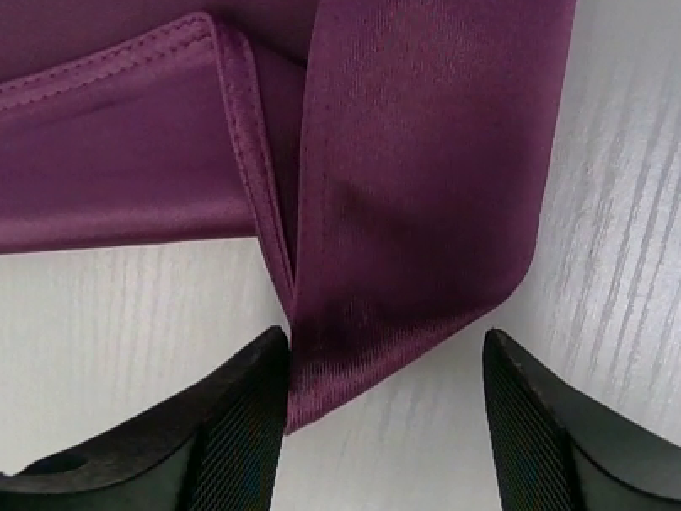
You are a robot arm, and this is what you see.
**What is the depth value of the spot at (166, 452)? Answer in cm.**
8.2 centimeters, roughly.

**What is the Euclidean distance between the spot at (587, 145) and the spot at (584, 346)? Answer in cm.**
approx 4.9 centimeters

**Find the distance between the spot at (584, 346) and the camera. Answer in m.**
0.157 meters or so.

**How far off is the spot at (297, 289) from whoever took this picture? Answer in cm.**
Around 14.3 centimeters.

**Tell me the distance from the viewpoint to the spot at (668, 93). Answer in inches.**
It's roughly 5.5 inches from the lens.

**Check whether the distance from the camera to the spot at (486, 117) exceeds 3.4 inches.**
yep

